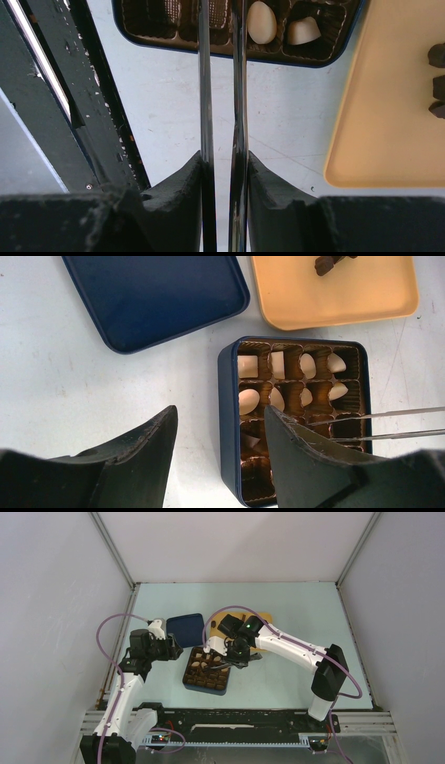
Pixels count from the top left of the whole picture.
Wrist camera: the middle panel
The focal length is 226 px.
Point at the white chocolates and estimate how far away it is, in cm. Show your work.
Pixel: (248, 400)
Edge pixels: (249, 389), (249, 413)
Size in the image = 413 - 389 = 24 px
Real size ≈ 2.9 cm
Distance = focal length × real size / size in the image = 226 × 2.9 / 24 = 27.3 cm
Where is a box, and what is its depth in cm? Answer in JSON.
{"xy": [227, 466], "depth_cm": 26.1}
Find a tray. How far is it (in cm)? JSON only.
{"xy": [341, 298], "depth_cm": 35.1}
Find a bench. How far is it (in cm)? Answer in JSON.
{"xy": [79, 403], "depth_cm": 23.9}
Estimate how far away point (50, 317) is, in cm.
23.4
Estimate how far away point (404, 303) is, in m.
0.39
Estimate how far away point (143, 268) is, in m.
0.26
